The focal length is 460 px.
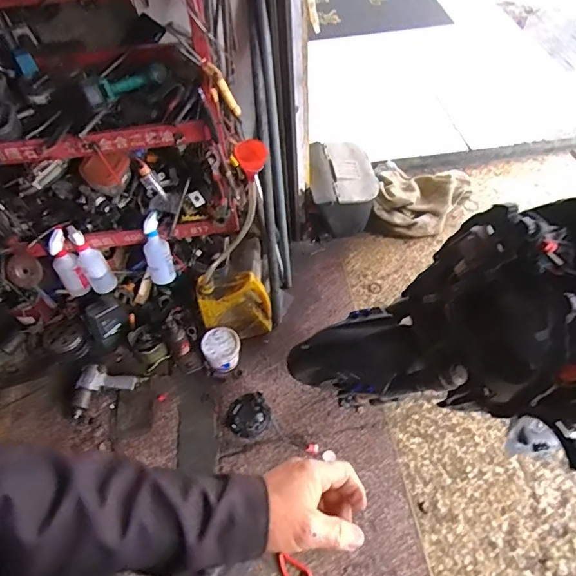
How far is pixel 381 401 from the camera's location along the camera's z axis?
3.800ft

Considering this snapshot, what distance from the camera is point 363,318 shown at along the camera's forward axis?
1.137 m

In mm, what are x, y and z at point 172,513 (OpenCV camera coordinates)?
(-90, 177, 359)

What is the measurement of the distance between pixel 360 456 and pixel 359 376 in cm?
39.0

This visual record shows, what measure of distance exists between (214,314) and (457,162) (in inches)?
54.38

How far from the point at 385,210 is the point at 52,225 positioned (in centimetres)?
120.6

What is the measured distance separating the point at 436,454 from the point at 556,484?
1.107 feet

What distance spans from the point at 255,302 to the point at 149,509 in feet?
3.706

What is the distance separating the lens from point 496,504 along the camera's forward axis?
1.276 meters

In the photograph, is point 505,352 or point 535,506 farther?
point 535,506

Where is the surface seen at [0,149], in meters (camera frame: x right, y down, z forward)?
(-0.658, -0.316, 1.045)

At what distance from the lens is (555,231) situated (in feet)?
2.358

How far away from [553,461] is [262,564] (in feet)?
2.923

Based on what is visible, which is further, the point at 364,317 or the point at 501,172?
the point at 501,172

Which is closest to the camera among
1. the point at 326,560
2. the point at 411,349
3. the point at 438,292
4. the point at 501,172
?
the point at 438,292

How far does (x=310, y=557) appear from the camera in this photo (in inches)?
48.26

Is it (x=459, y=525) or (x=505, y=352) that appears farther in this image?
(x=459, y=525)

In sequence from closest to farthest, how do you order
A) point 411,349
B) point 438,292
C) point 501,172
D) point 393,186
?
1. point 438,292
2. point 411,349
3. point 393,186
4. point 501,172

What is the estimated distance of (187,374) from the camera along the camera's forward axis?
5.025 ft

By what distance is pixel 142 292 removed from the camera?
5.237 feet

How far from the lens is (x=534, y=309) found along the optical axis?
0.677m

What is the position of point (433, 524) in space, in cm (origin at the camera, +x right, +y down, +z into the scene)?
(40.0, 64.7, 125.2)

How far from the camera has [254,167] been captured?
45.96 inches
